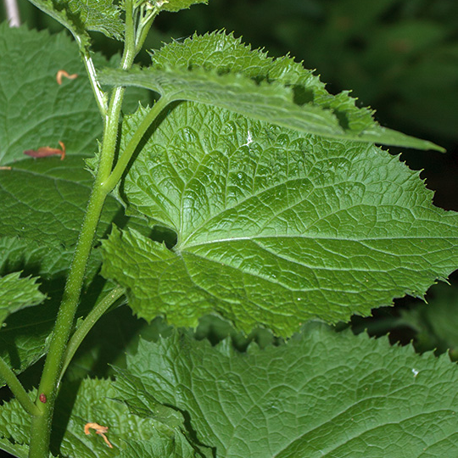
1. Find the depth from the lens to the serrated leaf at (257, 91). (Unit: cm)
33.0 cm
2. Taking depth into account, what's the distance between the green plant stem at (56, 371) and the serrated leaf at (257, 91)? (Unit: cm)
12.4 cm
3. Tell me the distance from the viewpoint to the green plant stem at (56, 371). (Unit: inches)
15.5 in
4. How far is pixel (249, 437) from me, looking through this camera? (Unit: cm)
44.4 cm
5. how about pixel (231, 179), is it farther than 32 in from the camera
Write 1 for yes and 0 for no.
0
